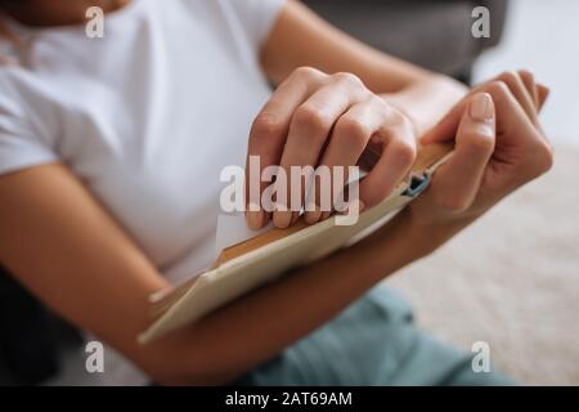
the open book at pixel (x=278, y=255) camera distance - 0.491 meters.
